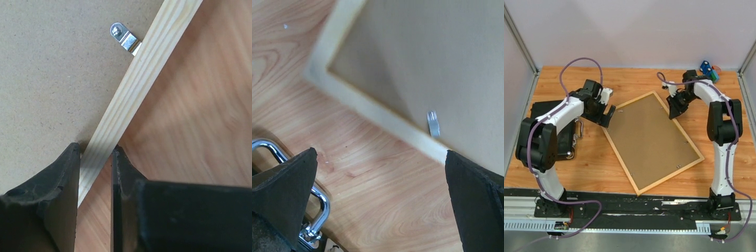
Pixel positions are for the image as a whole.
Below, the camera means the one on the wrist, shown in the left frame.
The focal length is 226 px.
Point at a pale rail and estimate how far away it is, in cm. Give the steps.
Location: (143, 68)
Endpoints: (117, 89), (140, 103)
Size in the image = sqrt((140 - 117)^2 + (103 - 89)^2) = 27 px
True size ≈ 1.5 cm
Depth = focal length * true size / size in the image = 226 * 1.5 / 27 = 12.6 cm
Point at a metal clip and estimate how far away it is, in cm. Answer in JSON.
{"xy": [124, 37], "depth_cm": 12.1}
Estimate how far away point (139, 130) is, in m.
0.143
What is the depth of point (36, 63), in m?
0.141
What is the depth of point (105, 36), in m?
0.124
